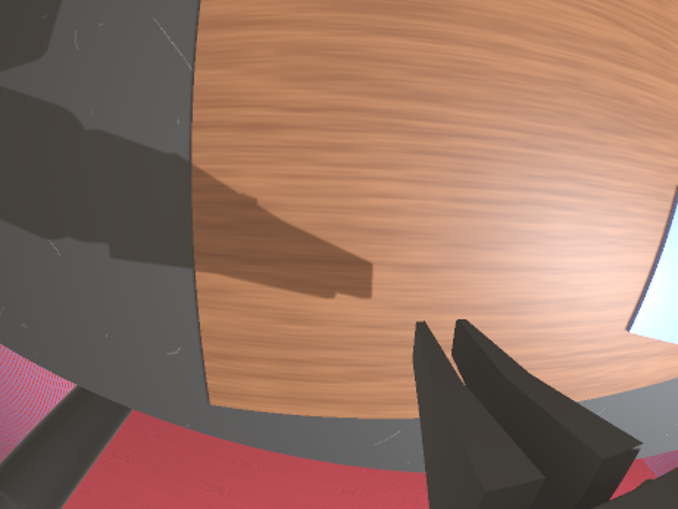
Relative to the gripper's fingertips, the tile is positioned 163 mm right, 5 mm up and 25 mm forward.
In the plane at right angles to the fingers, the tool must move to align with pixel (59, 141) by 173 mm left and 75 mm up.
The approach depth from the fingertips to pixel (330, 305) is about 33 mm.
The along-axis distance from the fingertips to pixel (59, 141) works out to 39 mm.
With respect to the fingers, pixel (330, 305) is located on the left.
